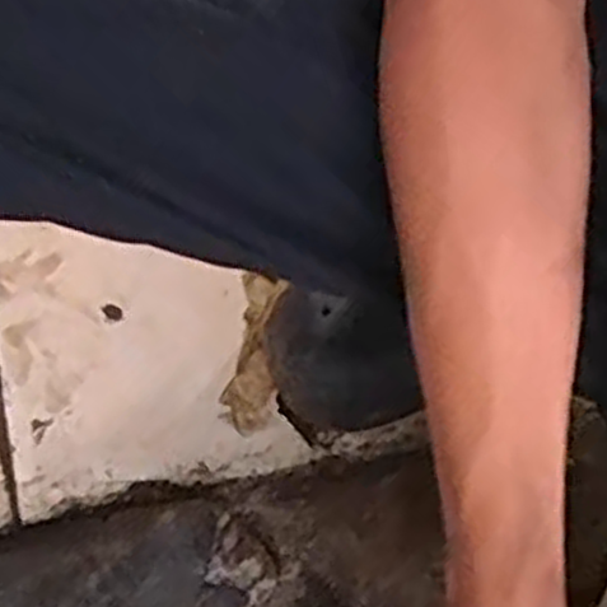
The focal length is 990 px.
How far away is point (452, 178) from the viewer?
0.364 meters

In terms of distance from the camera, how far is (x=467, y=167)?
14.30 inches

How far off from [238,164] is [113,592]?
0.273m

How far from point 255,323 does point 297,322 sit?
5.6 cm

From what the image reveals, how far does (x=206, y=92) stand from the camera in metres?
0.430

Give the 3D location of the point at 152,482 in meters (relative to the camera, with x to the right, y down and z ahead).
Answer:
(-0.098, 0.116, 0.627)

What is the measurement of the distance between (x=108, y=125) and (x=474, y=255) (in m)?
0.158

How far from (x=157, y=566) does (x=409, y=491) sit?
0.172 metres

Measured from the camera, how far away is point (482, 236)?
14.46 inches

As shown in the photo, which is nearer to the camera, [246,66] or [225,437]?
[246,66]

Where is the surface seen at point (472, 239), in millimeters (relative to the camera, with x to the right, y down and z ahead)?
(60, -22, 367)

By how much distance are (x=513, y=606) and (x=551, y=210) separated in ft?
0.474

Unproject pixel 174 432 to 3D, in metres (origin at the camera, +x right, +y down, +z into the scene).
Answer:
(-0.084, 0.084, 0.641)

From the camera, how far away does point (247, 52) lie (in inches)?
17.12

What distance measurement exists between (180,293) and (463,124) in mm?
361

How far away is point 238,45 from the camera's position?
0.432 metres

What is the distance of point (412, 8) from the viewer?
0.361 meters

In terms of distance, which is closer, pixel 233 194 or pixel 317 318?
pixel 233 194

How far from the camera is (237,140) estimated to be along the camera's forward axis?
447mm

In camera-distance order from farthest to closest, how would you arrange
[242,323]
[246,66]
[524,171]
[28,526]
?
[242,323]
[28,526]
[246,66]
[524,171]

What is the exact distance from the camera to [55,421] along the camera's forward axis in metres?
0.638

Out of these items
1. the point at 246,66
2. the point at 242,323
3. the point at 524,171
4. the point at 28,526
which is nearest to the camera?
the point at 524,171
